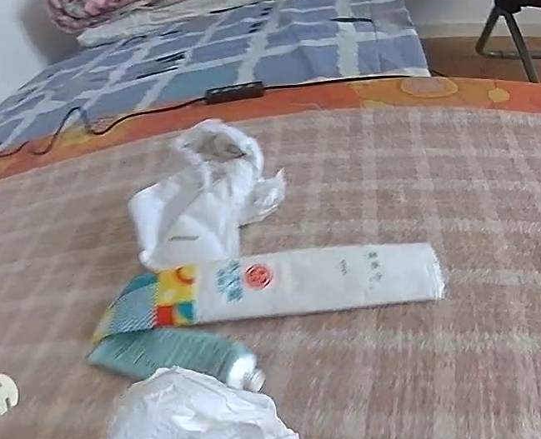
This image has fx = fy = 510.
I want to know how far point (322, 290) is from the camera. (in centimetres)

Roughly 26.8 cm.

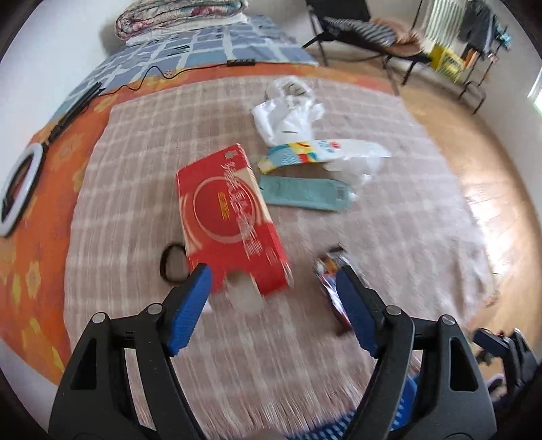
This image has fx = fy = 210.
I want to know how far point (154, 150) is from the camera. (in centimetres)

Roughly 24.3 cm.

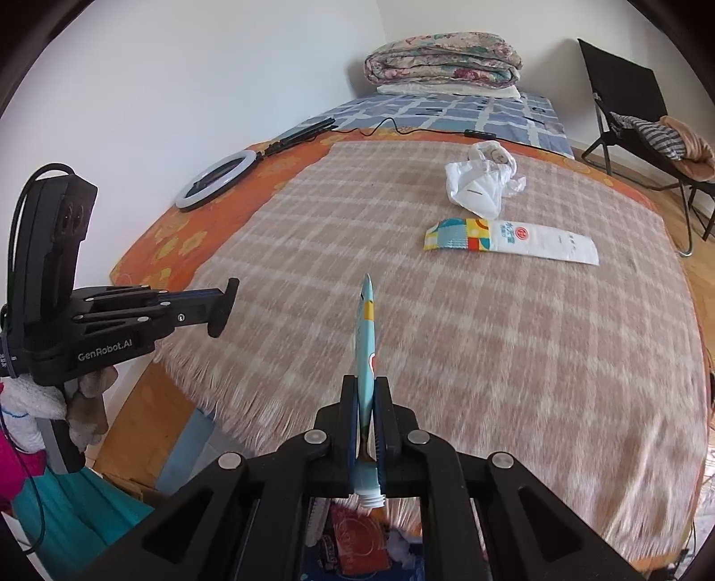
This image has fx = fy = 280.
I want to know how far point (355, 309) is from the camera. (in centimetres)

Roughly 24.1 cm.

